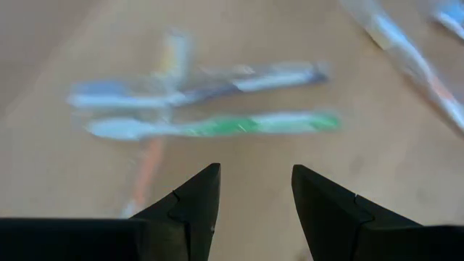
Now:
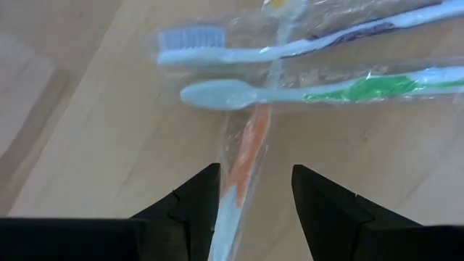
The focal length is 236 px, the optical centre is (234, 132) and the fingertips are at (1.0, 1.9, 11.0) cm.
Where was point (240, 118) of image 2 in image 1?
[136, 146]
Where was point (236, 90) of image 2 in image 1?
[136, 126]
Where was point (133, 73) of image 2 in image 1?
[50, 112]
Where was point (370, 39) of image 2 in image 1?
[228, 97]
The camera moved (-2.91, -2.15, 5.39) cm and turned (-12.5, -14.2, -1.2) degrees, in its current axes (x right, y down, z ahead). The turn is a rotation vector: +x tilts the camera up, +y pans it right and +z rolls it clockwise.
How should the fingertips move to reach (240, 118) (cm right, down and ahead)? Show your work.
Same point in image 1: (136, 146)
Lens distortion: small
With the camera's turn undone = (136, 146) rotated by (12.5, 14.2, 1.2) degrees = (199, 93)
Parallax in x = 199 - 240 = -41 px
Pixels from centre = 199 - 234 = -35 px
Depth = (focal length × move right - pixels from centre × move ahead) / parallax = (236 × (-2.91) - (-35) × 5.39) / (-41) = (-686.76 - (-188.65)) / (-41) = -498.11 / (-41) = 12.1 cm
Right of the camera = (x - centre x) × depth / focal length = (240 - 234) × 12.1 / 236 = 0.3 cm
Down from the camera = (y - centre y) × depth / focal length = (118 - 132) × 12.1 / 236 = -0.7 cm
From the fingertips = (right, down, depth) - fingertips = (0.3, -0.7, 12.1) - (1.0, 1.9, 11.0) = (-0.7, -2.6, 1.1) cm
If I closed now, would that point be between the fingertips? no
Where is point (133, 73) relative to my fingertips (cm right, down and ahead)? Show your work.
Same point in image 1: (50, 112)
Lens distortion: small
With the camera's turn undone = (50, 112) rotated by (12.5, 14.2, 1.2) degrees = (126, 62)
Parallax in y = 62 - 73 = -11 px
Pixels from centre = 62 - 132 = -70 px
Depth = (focal length × move down - pixels from centre × move ahead) / parallax = (236 × (-2.15) - (-70) × 5.39) / (-11) = (-507.4 - (-377.3)) / (-11) = -130.1 / (-11) = 11.8 cm
Right of the camera = (x - centre x) × depth / focal length = (133 - 234) × 11.8 / 236 = -5.1 cm
Down from the camera = (y - centre y) × depth / focal length = (73 - 132) × 11.8 / 236 = -3.0 cm
From the fingertips = (right, down, depth) - fingertips = (-5.1, -3.0, 11.8) - (1.0, 1.9, 11.0) = (-6.1, -4.9, 0.8) cm
If I closed now, would that point be between the fingertips? no
